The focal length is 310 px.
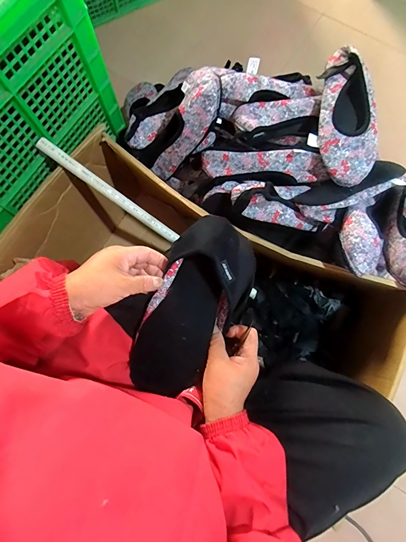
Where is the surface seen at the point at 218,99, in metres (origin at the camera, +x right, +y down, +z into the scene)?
(0.030, -0.323, 0.581)

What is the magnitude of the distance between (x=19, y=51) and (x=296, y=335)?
2.569ft

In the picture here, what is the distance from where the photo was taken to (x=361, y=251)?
20.88 inches

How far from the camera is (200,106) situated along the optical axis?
58.2 cm

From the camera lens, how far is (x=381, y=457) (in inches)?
15.62

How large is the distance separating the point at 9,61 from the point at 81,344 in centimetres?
44.4

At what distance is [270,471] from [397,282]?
0.41 meters

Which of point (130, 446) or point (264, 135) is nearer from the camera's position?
point (130, 446)

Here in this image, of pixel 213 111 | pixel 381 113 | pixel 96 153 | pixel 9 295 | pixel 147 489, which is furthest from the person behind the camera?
pixel 381 113

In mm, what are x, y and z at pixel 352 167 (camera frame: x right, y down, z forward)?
(275, -189, 563)

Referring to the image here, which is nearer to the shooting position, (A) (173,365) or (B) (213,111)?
(A) (173,365)

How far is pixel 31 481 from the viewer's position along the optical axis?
0.19 meters

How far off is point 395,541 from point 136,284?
4.363 ft

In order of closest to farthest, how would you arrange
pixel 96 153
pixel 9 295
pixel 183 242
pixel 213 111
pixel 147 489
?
pixel 147 489
pixel 9 295
pixel 183 242
pixel 213 111
pixel 96 153

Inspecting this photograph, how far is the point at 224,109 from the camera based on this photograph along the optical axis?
633mm

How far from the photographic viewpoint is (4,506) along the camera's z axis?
175 mm

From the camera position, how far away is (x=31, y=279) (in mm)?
330

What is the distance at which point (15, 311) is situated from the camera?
0.32 metres

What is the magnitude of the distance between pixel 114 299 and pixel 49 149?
39.7cm

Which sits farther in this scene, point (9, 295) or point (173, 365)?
point (173, 365)

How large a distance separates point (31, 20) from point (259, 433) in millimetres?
660

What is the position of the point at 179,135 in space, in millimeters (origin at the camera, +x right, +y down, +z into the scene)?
(-48, -280, 637)

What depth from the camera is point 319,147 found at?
0.58 m
